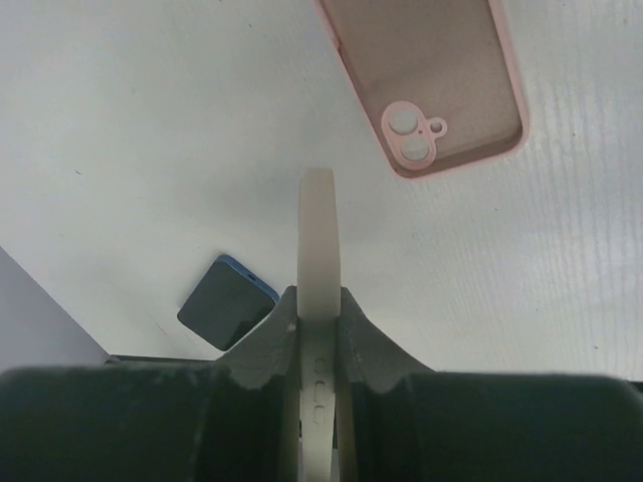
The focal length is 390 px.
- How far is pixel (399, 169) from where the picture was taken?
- ~0.231m
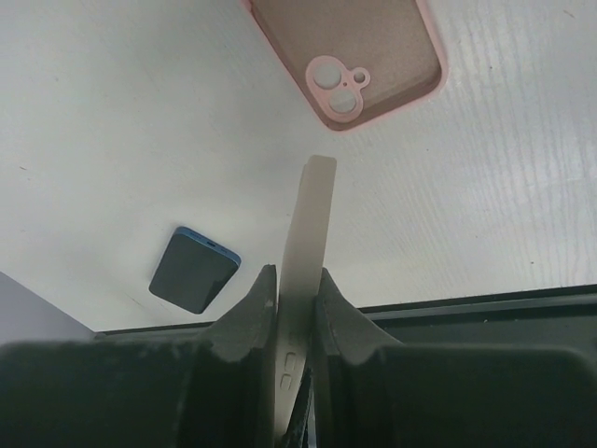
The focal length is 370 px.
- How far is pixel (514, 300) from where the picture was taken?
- ~0.301m
